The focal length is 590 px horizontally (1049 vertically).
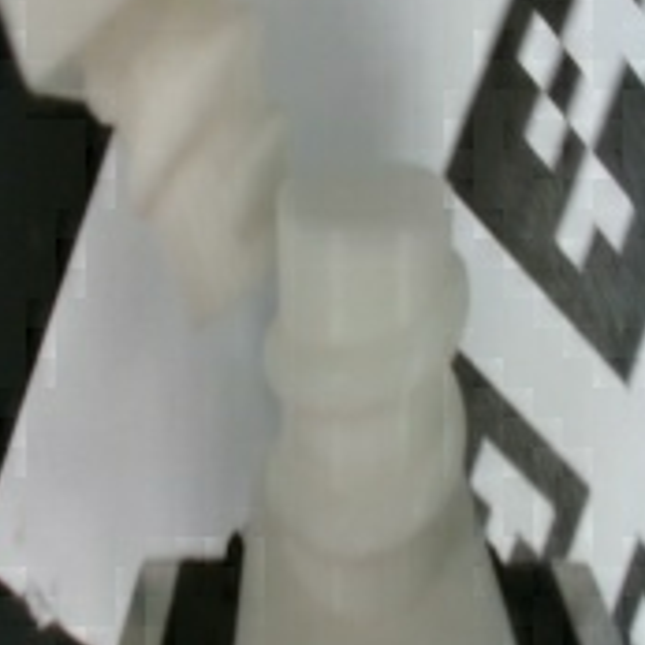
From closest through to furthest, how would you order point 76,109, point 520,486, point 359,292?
point 359,292 < point 76,109 < point 520,486

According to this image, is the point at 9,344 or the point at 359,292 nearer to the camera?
the point at 359,292

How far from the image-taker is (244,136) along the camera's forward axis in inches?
3.06

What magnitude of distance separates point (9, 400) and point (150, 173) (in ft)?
0.140

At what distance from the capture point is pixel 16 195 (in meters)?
0.098

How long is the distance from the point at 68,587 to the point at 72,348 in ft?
0.078

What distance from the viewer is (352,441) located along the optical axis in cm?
6.3

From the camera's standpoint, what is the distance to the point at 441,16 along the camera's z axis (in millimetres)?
106

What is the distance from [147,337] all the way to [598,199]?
0.087 meters

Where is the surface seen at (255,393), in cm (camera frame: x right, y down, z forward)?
(-1.2, 0.7, 10.7)

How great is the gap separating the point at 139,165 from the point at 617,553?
0.104 m

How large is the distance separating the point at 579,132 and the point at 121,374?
89mm

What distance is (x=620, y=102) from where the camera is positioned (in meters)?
0.113

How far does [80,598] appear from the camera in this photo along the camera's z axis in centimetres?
10.5

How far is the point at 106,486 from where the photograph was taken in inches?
4.10

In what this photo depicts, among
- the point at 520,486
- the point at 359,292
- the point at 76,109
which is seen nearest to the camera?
the point at 359,292

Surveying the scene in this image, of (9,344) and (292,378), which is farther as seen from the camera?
(9,344)

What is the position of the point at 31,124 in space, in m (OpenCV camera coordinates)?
(-0.048, -0.018, 0.097)

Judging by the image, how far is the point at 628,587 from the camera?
0.124 m

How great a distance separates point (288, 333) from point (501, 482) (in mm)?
68

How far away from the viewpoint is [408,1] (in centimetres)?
10.5

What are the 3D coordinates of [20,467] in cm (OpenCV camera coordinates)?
(-5.1, 1.4, 10.2)

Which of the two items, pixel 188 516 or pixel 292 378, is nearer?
pixel 292 378
